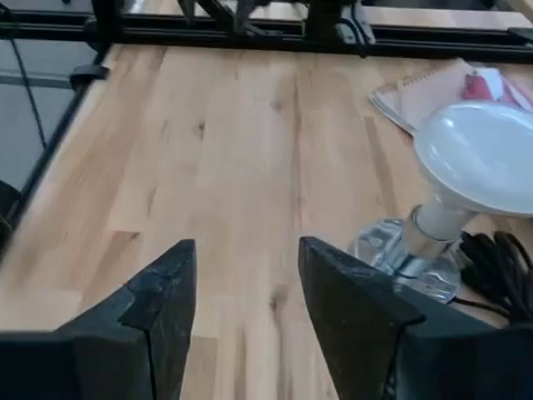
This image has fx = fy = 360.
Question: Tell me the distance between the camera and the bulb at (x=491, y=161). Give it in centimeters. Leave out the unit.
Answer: 21.9

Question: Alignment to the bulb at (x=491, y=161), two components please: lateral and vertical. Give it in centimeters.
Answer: 15.7 right and 0.1 up

